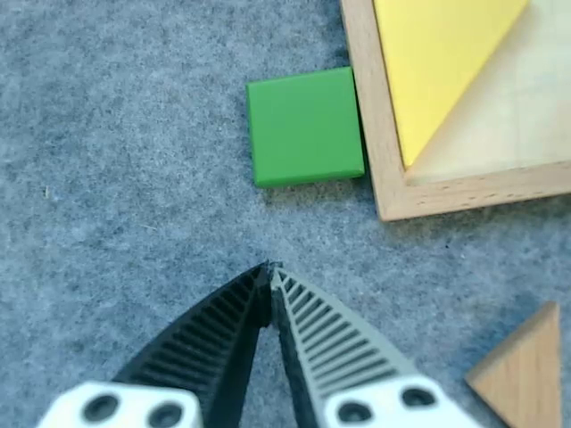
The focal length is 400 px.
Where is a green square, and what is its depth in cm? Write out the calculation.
Pixel: (304, 116)
Opposite edges: (250, 134), (358, 121)
Apparent span = sqrt((358 - 250)^2 + (134 - 121)^2) = 109 px
Actual span ≈ 3.3 cm
Distance = focal length * actual span / apparent span = 400 * 3.3 / 109 = 12.1 cm
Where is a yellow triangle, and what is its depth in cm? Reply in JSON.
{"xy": [439, 42], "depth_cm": 12.1}
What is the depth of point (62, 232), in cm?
14.1
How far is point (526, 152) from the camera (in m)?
0.122
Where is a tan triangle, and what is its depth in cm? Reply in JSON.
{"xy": [516, 379], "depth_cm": 11.3}
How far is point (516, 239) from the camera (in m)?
0.122
